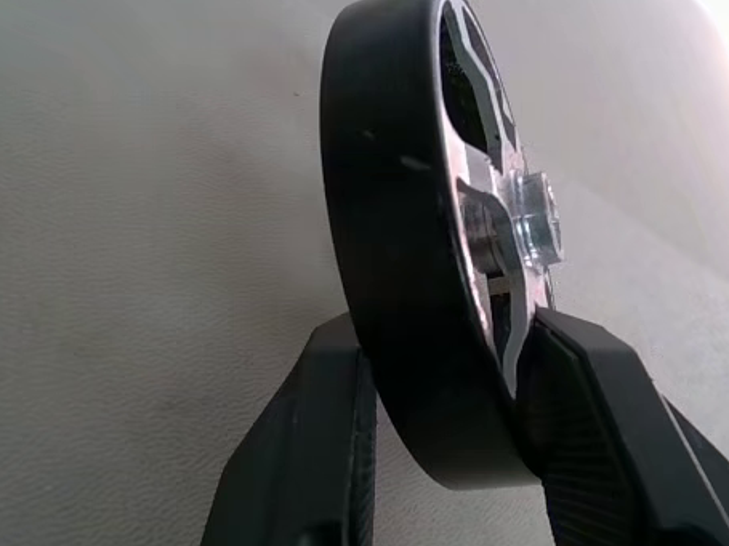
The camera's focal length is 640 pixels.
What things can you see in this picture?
A black-rimmed wheel-like part with metal spokes, two black gripper fingers and a pale surface

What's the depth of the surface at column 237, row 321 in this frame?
11 cm

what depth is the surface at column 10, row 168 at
10 cm

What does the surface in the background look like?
It is a plain, pale grey surface with a fine, slightly wrinkled texture.

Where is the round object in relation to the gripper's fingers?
Between the two fingers

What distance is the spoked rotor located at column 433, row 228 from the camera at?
7 cm

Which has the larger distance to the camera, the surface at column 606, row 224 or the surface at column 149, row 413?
The surface at column 606, row 224

